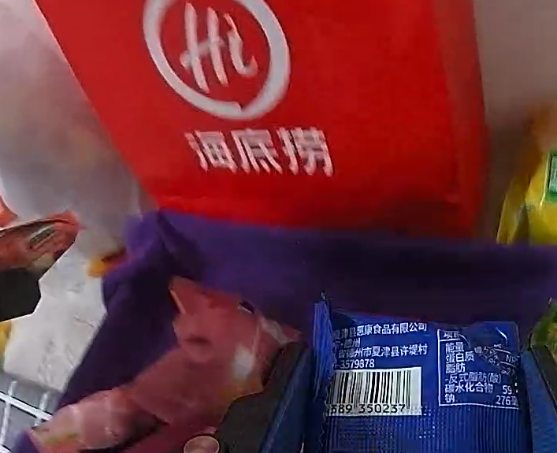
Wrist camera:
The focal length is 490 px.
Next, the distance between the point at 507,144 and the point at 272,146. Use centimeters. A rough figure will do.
Close to 17 cm.
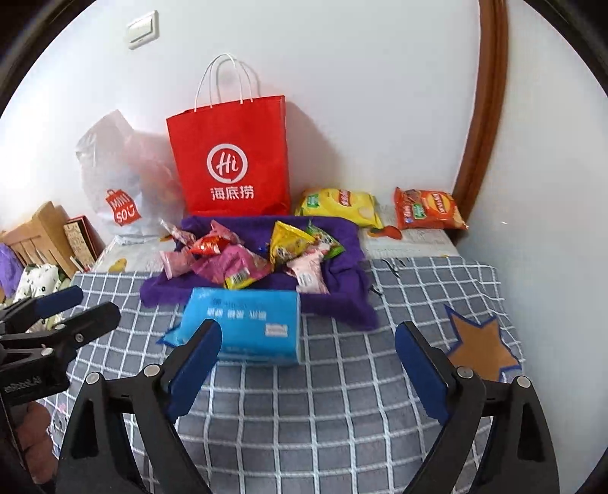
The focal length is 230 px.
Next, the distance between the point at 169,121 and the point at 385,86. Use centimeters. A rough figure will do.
Close to 44 cm.
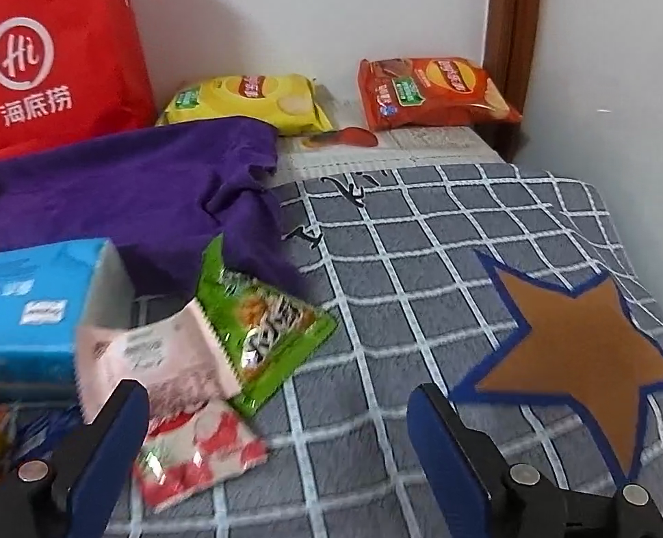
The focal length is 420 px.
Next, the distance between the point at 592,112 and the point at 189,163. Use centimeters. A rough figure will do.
Close to 45 cm.
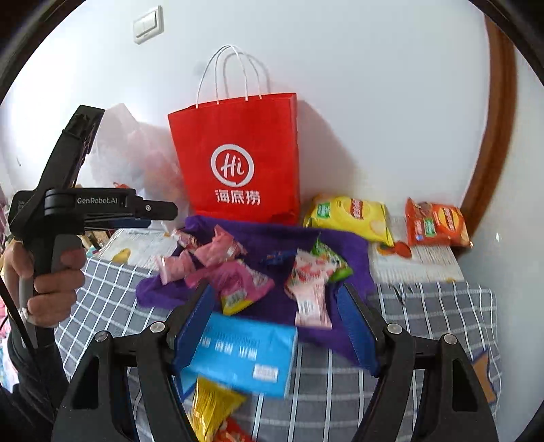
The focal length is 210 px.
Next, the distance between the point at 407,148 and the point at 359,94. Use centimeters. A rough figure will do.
Close to 16 cm.
